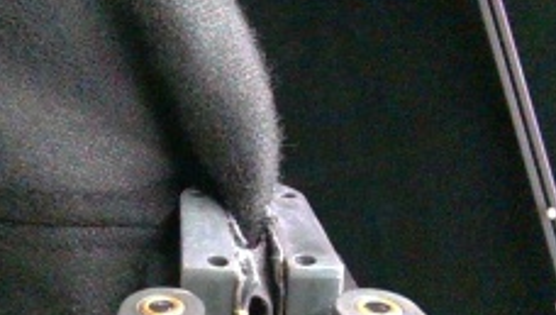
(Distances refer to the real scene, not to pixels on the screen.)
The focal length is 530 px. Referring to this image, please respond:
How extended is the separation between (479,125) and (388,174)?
21.8 centimetres

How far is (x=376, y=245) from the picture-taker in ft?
4.394

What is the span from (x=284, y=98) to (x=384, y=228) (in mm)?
409

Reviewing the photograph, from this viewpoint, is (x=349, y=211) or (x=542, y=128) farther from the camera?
(x=349, y=211)

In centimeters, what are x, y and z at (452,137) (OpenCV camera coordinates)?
(38.1, -4.0, 126.6)

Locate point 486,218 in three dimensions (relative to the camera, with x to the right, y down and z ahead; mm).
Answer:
(452, 138, 1247)

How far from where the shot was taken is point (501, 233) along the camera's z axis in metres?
1.237

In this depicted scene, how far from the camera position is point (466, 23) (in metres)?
1.246

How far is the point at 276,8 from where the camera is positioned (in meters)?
1.394

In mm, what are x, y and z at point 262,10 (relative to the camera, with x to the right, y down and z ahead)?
(-47, -375, 1407)

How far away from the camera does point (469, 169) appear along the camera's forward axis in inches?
49.44

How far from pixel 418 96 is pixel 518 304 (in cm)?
50.8

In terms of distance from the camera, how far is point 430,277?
129.8 cm

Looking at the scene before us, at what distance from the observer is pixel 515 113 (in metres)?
1.209

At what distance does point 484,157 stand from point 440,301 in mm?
348

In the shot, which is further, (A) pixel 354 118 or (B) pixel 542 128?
(A) pixel 354 118

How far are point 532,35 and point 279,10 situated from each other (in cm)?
56.4

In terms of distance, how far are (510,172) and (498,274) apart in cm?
22.8

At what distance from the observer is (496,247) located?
124.1cm

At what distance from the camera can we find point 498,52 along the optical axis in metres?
1.222
